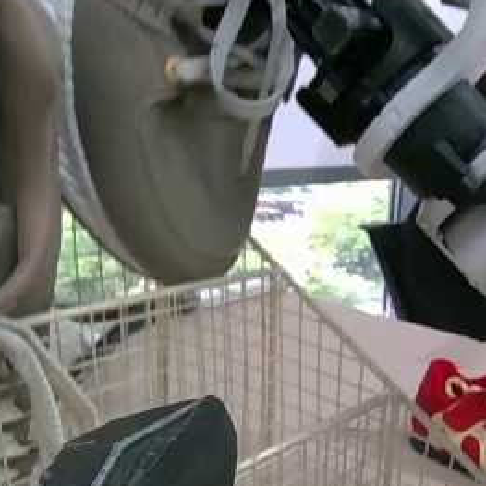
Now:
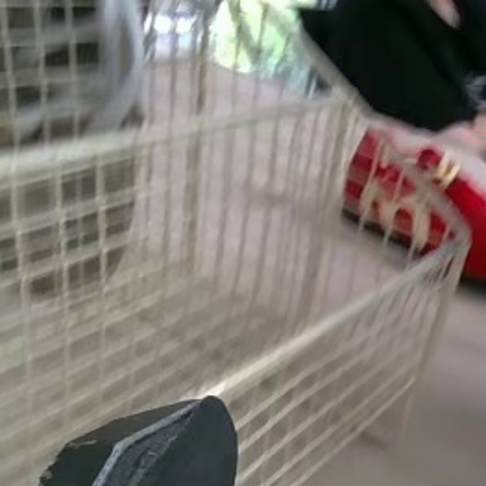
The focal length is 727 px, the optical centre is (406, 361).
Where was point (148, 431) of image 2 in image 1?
on the gripper
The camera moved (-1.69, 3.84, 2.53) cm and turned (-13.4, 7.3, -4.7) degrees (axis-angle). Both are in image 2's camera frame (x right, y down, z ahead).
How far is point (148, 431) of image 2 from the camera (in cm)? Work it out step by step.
Match in image 1: it moves with the camera, so can't triangulate
Depth by eye ≈ 7.7 cm
